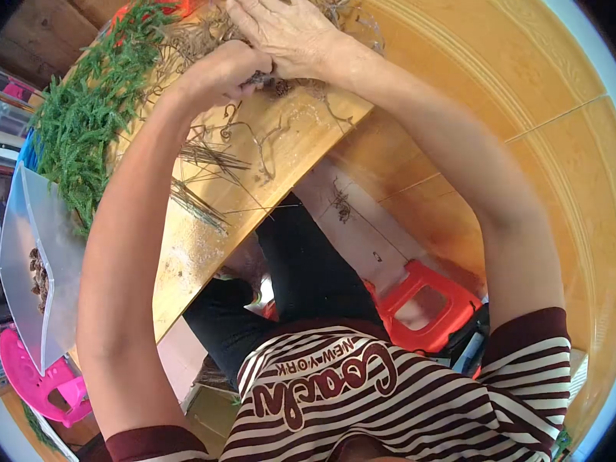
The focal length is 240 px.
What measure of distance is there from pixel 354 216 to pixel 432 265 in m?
0.414

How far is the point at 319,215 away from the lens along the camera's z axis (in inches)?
42.04

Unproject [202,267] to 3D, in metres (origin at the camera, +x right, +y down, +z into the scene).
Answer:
(-0.143, 0.049, 0.294)

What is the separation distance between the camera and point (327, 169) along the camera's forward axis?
1026mm

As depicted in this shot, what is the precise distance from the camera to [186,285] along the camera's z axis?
295 millimetres

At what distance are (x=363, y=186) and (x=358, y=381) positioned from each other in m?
0.868

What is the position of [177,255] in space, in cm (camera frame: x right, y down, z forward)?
(-18.2, 3.3, 29.5)

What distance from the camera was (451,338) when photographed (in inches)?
20.58

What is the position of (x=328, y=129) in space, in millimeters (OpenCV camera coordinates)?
(29, -137, 300)

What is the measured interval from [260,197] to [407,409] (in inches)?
11.84

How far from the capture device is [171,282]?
29.4 centimetres

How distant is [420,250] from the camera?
0.973 meters

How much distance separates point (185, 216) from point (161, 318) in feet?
0.540

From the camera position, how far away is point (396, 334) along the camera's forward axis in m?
0.593

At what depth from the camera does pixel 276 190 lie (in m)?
0.298

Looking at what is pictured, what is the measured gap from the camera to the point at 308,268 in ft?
1.638
